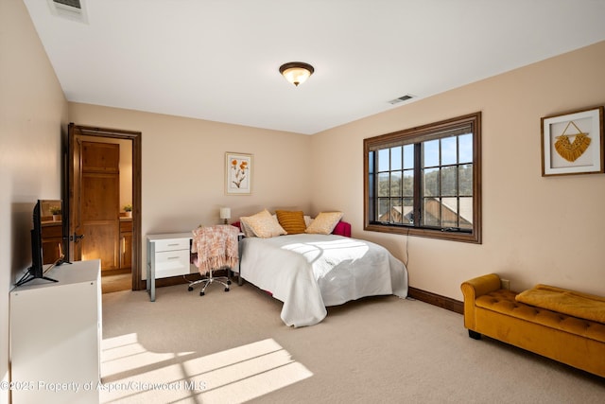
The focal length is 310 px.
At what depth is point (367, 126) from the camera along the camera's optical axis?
15.4ft

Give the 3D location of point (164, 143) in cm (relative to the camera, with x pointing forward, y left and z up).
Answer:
(455, 201, 85)

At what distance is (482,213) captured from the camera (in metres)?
3.29

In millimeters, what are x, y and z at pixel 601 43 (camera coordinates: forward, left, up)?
(2488, -2373, 1260)

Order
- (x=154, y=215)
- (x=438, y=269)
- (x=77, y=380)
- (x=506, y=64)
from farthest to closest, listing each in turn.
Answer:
(x=154, y=215) → (x=438, y=269) → (x=506, y=64) → (x=77, y=380)

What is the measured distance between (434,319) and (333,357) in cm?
138

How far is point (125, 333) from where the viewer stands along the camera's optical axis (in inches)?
117

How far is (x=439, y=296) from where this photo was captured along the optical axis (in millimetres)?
3715

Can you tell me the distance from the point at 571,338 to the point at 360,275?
1886 millimetres

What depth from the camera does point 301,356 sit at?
2545 mm

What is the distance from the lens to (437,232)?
3742 mm

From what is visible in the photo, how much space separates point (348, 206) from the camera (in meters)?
5.05

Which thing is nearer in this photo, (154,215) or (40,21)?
(40,21)

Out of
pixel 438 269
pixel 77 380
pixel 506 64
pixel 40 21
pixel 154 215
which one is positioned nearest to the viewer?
pixel 77 380

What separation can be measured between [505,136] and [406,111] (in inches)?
51.0

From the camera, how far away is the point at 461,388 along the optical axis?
6.91 feet

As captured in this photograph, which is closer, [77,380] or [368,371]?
[77,380]

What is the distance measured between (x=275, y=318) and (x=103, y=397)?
5.49ft

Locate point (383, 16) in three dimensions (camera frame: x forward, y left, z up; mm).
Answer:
(2168, -559, 1281)

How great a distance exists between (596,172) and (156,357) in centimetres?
382

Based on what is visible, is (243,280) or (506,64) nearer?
(506,64)

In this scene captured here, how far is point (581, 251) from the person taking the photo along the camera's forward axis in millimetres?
2609

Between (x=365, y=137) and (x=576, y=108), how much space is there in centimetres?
250
